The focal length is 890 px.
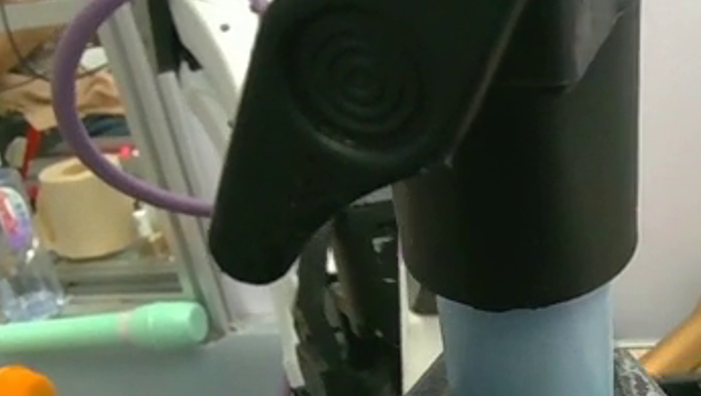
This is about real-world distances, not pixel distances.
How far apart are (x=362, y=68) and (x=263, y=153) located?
0.045 ft

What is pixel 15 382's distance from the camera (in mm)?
784

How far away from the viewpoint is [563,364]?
9.7cm

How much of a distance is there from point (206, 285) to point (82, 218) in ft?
1.24

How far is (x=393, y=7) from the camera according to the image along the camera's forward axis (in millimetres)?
76

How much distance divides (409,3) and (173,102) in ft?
2.45

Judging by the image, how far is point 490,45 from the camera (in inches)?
2.95

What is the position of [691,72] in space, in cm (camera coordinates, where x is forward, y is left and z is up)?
(67.2, -27.1, 10.2)

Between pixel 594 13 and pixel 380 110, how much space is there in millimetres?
22

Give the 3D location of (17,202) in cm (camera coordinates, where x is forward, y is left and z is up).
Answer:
(95.7, 31.6, -0.7)

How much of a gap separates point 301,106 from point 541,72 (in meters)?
0.02

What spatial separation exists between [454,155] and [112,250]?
114.9cm

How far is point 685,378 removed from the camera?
24.1cm

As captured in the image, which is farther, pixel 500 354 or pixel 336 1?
pixel 500 354

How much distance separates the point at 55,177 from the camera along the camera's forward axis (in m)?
1.21

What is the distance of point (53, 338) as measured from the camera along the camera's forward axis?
2.905 feet

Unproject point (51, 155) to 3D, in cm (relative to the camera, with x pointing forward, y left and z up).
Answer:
(160.1, 47.5, 6.6)

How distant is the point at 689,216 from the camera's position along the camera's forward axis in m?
0.72

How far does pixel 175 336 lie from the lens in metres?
0.85
